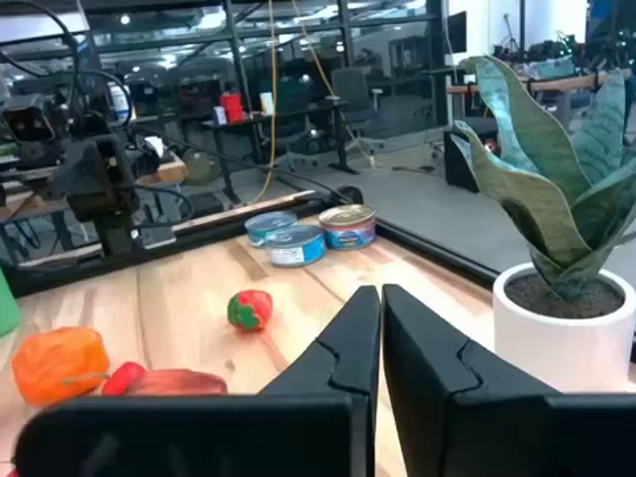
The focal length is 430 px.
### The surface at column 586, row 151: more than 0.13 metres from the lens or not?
Yes

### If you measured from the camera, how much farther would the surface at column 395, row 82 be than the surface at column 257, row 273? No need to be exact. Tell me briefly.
I'd say 4.6 metres.

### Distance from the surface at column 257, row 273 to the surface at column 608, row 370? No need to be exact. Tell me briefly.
My estimate is 0.4 metres.

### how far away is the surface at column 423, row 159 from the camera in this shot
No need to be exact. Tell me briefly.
That's 5.0 metres.

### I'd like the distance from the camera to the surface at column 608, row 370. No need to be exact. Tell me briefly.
The surface at column 608, row 370 sits about 0.3 metres away.

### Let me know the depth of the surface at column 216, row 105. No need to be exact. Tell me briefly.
I'd say 4.5 metres.

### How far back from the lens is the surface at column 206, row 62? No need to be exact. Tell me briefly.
About 4.5 metres.

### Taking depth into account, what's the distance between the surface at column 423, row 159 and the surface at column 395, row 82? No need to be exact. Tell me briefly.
Looks like 1.0 metres.

